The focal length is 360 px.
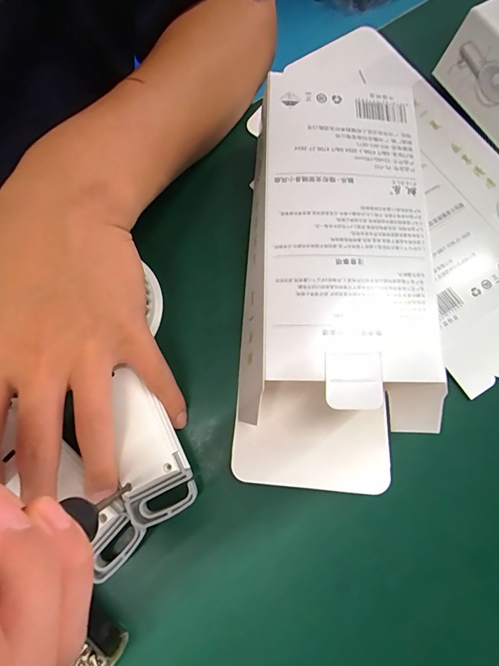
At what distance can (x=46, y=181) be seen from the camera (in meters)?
0.172

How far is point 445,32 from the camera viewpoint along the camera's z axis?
257 millimetres

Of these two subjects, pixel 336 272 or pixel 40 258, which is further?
pixel 336 272

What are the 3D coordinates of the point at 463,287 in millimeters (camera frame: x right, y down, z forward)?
(150, -32, 251)

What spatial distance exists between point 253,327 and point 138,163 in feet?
0.373

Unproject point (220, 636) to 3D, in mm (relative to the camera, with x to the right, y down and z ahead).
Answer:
(-17, 181, 214)

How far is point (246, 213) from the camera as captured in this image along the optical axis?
0.260 m

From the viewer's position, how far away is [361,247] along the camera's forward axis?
0.204 meters

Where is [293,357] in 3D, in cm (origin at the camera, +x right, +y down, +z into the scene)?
(2.4, 1.3, 19.3)

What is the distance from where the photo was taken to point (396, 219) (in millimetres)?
205

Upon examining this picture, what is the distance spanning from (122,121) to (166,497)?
209 millimetres

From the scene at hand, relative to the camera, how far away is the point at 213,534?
228 millimetres

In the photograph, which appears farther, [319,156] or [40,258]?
[319,156]

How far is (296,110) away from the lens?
8.49 inches

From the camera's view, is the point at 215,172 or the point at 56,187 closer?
the point at 56,187

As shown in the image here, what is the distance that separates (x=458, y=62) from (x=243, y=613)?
1.279 feet

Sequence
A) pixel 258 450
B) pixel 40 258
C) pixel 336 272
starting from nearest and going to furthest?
pixel 40 258 < pixel 336 272 < pixel 258 450

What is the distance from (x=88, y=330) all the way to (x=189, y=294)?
88mm

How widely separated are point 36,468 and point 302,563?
160mm

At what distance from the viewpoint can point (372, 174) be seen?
21.2 cm

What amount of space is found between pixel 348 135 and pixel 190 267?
0.432 ft

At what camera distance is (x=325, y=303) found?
0.197 metres

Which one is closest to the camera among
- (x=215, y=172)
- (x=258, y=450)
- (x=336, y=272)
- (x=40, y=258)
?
(x=40, y=258)
